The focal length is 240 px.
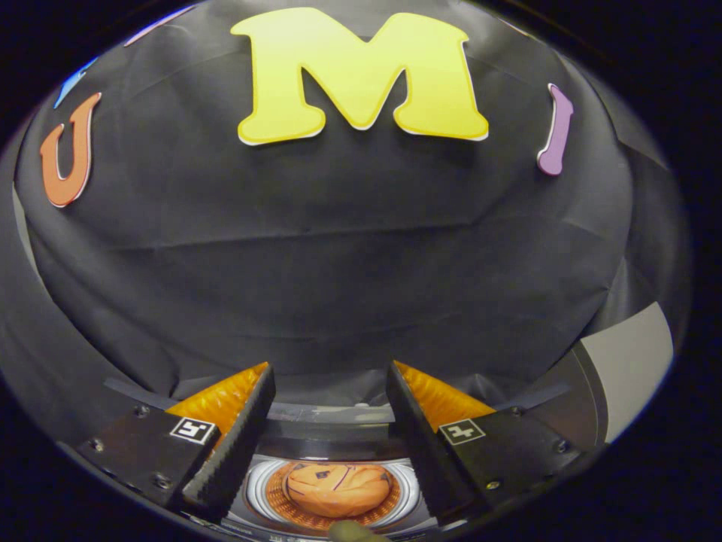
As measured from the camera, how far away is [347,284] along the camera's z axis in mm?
448

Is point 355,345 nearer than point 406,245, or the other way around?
point 406,245

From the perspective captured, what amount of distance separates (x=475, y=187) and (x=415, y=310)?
0.322m

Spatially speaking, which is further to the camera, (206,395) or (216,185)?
(216,185)

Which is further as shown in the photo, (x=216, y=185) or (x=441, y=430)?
(x=216, y=185)

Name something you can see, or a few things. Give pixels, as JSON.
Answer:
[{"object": "washing machine drum", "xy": [260, 482]}]

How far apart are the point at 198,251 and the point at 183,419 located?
381 millimetres

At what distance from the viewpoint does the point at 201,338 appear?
0.502 metres

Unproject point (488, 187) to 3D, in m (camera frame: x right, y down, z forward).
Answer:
(0.227, -0.166, 0.356)

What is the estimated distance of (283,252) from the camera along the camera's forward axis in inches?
15.04

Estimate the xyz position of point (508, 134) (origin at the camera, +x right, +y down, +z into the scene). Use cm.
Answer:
(26.2, -26.5, 28.5)

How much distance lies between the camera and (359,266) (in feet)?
1.391

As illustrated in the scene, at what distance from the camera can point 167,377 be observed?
1.868 feet

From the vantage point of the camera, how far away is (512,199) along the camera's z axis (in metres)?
0.380

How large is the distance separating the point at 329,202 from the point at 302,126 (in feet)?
0.447

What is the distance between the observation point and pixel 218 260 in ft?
1.222

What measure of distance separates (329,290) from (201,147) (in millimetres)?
362

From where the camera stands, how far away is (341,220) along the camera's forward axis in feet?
1.183
